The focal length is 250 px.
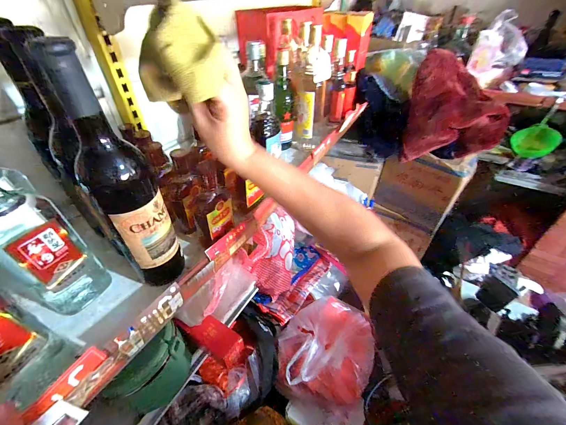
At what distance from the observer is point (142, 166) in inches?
11.45

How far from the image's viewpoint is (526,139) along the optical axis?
1192 millimetres

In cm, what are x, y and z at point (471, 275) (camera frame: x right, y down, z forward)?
(93.7, 31.2, 122.6)

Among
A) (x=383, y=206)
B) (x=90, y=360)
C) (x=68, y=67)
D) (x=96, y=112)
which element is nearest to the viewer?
(x=68, y=67)

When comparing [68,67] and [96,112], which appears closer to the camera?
[68,67]

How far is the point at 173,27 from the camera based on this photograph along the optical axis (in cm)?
22.8

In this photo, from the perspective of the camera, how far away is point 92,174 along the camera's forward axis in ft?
0.862

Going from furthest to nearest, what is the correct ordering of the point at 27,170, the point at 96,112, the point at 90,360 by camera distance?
the point at 27,170 → the point at 90,360 → the point at 96,112

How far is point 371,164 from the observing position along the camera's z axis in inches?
38.32

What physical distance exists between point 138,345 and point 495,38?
168.7cm

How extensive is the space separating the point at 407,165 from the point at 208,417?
3.285ft

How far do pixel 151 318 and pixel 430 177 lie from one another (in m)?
0.966

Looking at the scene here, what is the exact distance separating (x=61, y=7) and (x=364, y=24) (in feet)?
2.768

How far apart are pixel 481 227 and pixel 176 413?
1559mm

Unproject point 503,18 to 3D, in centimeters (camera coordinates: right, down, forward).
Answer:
(104.1, -91.6, 116.1)

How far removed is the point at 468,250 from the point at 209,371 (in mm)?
1221

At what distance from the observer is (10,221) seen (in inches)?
10.73

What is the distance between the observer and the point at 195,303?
477 millimetres

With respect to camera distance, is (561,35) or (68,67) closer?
(68,67)

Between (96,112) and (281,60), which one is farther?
(281,60)

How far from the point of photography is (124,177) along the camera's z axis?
0.277 meters

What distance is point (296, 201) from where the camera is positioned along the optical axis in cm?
33.7

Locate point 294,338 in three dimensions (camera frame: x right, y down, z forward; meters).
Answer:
(0.039, 0.415, 0.812)
